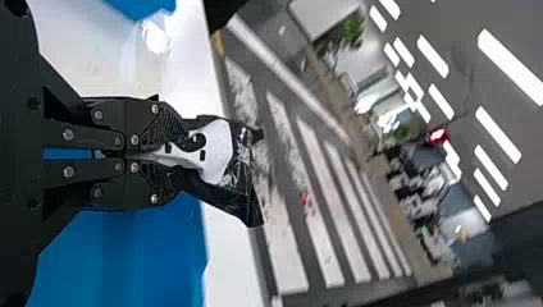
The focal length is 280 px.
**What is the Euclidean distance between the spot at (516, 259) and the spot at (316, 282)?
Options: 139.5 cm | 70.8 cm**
139.5 cm

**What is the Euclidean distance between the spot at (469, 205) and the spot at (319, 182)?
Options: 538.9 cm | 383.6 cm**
383.6 cm

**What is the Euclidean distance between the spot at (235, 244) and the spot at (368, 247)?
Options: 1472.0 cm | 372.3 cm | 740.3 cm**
372.3 cm

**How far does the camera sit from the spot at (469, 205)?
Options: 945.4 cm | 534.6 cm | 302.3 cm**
534.6 cm

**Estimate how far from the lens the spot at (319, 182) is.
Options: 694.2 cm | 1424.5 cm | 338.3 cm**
338.3 cm

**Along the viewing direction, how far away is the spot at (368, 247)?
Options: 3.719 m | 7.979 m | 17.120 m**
3.719 m

